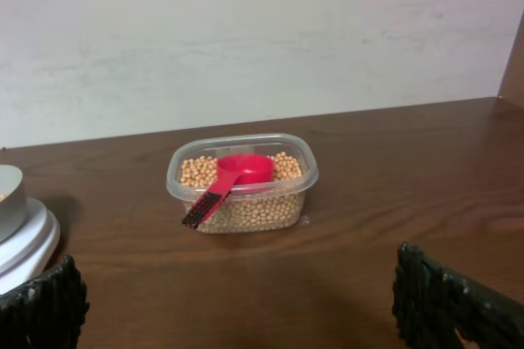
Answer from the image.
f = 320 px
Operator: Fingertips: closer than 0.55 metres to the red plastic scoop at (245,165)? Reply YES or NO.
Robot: YES
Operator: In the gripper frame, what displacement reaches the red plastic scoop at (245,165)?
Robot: right by 0.015 metres, then down by 0.071 metres, then forward by 0.260 metres
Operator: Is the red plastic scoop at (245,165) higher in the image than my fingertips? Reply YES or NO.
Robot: YES
